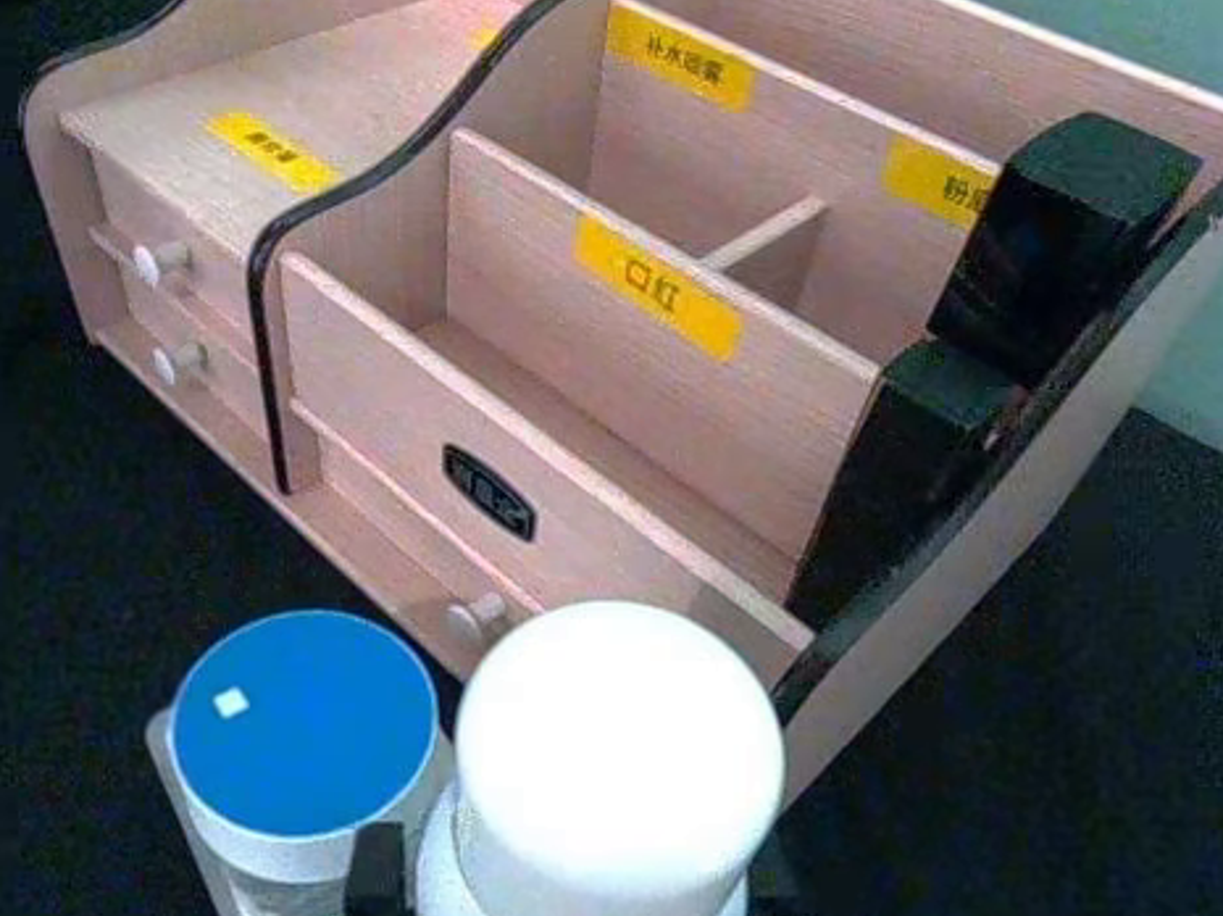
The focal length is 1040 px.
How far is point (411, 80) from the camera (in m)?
0.335
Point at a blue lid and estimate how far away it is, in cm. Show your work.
Location: (303, 719)
Edge pixels: (172, 723), (435, 723)
Size in pixels = 435 − 172 = 263 px
Real size ≈ 5.2 cm
Distance = focal length × real size ÷ size in pixels = 1040 × 5.2 ÷ 263 = 20.6 cm
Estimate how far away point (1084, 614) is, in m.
0.312
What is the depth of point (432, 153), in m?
0.272
